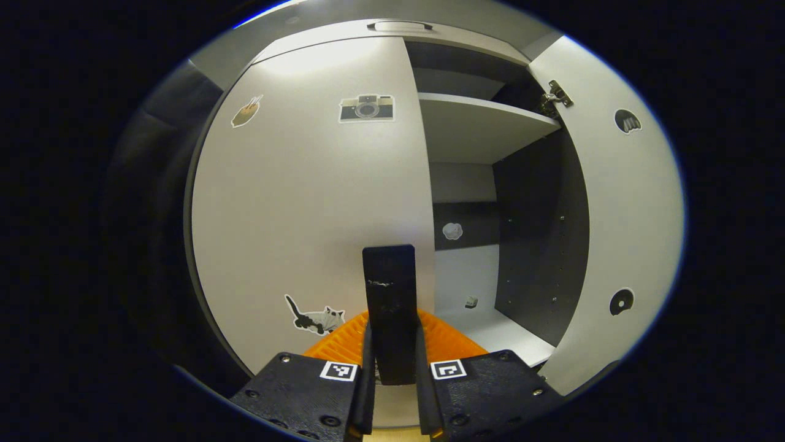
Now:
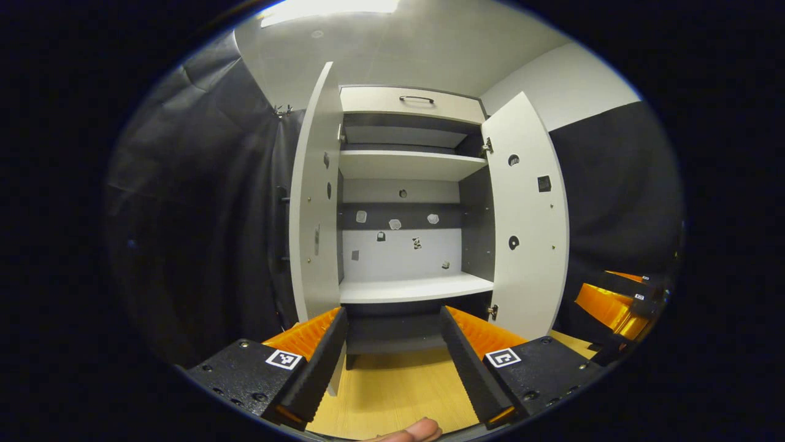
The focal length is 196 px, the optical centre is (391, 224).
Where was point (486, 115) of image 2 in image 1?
[527, 57]
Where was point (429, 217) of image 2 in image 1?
[446, 229]
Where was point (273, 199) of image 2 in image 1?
hidden
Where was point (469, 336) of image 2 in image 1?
on the gripper
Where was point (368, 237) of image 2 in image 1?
hidden
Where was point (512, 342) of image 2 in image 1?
on the gripper
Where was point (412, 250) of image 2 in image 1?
hidden
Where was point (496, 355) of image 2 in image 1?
on the gripper
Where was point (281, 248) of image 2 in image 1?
hidden
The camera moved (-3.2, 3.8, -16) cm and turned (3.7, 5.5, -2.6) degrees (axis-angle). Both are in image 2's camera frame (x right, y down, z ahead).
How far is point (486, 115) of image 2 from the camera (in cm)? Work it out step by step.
In image 1: (527, 57)
Lens distortion: too large to triangulate
Estimated depth ≈ 26.8 cm
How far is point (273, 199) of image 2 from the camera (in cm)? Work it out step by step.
In image 1: hidden, so can't triangulate
Estimated depth ≈ 42.2 cm
